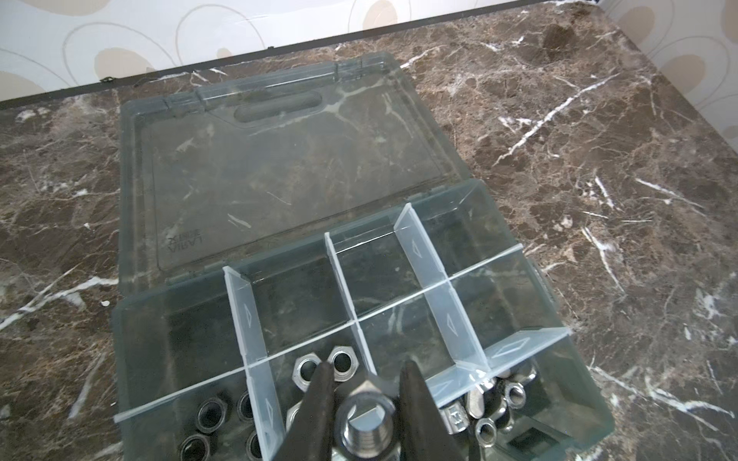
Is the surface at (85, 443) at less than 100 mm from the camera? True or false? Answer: false
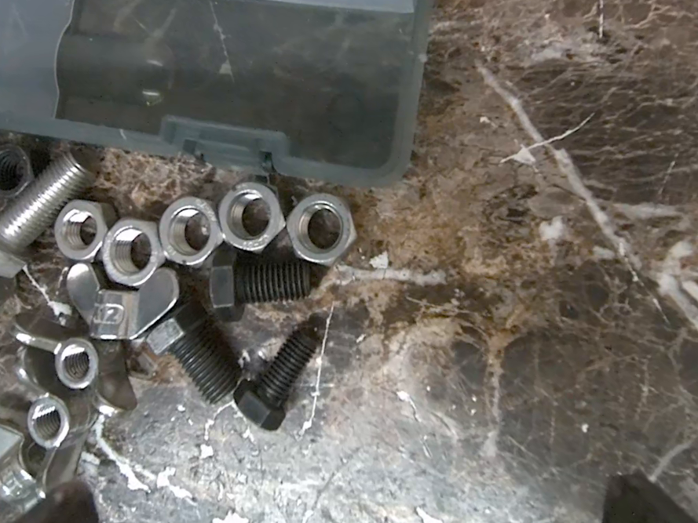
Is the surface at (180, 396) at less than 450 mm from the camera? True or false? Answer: true
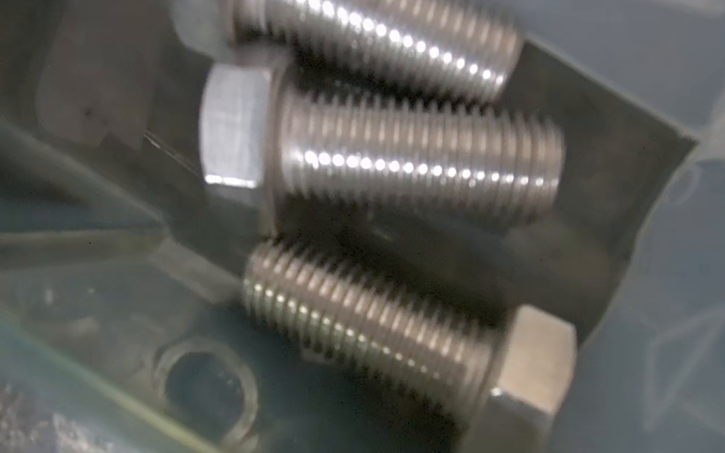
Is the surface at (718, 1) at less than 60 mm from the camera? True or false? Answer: false
